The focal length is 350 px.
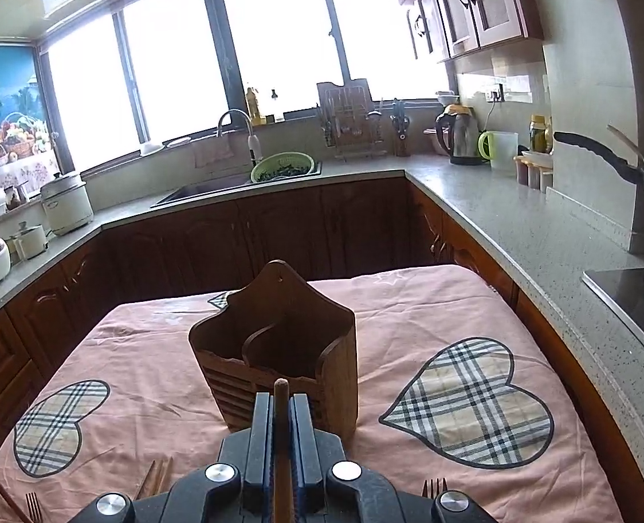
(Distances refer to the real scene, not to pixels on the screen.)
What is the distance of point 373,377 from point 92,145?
7.486 feet

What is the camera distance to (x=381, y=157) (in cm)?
159.6

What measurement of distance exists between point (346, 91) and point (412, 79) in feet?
1.578

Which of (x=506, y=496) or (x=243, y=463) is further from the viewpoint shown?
(x=506, y=496)

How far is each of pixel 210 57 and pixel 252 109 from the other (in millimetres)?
454

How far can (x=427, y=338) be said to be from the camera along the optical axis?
17.39 inches

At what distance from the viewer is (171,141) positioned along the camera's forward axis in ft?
6.094

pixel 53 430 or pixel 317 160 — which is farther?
pixel 317 160

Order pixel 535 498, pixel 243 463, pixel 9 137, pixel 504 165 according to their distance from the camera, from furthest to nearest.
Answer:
pixel 9 137 → pixel 504 165 → pixel 535 498 → pixel 243 463

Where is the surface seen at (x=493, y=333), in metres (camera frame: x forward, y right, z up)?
(0.422, 0.229, -0.086)

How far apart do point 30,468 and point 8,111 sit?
2143 millimetres

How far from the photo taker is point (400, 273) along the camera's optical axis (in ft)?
2.048

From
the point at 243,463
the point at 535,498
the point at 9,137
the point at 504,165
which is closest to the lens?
the point at 243,463

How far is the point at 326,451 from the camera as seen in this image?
84 mm

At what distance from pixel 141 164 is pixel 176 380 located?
176.4 cm

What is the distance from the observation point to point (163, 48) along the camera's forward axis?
1643 mm

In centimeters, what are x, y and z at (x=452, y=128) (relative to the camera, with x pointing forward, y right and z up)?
(129.1, 53.4, 54.6)

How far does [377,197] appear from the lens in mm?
1327

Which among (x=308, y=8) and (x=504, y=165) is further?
(x=308, y=8)

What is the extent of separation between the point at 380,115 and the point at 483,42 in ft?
2.487

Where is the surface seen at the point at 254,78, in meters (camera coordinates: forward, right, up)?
(1.742, -0.337, 1.029)

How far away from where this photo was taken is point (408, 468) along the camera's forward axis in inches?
10.75

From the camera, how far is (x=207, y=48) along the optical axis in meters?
1.662
